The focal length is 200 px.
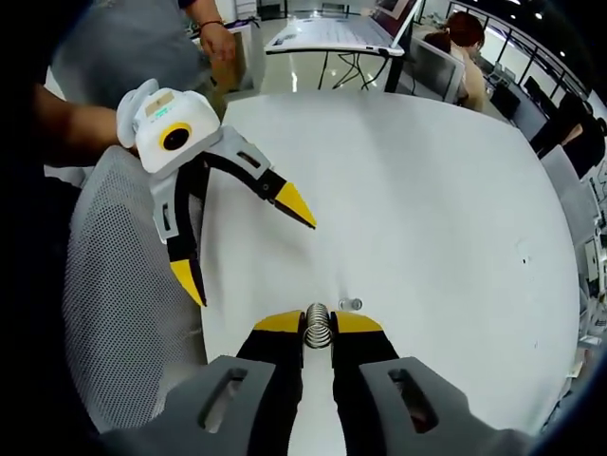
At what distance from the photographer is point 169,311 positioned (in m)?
0.20

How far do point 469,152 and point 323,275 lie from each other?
44.1 cm

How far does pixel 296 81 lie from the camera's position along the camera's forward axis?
6.075ft

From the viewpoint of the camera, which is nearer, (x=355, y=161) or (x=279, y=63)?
(x=355, y=161)

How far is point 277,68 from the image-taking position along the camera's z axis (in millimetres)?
1954

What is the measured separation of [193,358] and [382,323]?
0.25 m

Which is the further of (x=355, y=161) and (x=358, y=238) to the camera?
(x=355, y=161)

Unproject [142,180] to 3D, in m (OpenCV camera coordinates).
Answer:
(-0.203, -0.052, 0.174)

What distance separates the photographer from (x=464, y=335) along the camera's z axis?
0.636 feet

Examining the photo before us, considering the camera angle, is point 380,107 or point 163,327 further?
point 380,107

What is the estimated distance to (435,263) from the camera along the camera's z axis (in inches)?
9.50

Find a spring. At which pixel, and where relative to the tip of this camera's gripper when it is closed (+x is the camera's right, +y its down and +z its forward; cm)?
[320, 326], offset (0.1, -0.6, -2.4)

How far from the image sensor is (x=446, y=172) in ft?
1.02

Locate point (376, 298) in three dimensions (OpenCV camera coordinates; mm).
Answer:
(79, 90, 224)

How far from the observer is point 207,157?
0.546ft

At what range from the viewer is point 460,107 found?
435 mm

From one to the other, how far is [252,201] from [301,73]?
2406mm

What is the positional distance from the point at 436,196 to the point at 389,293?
0.605 feet
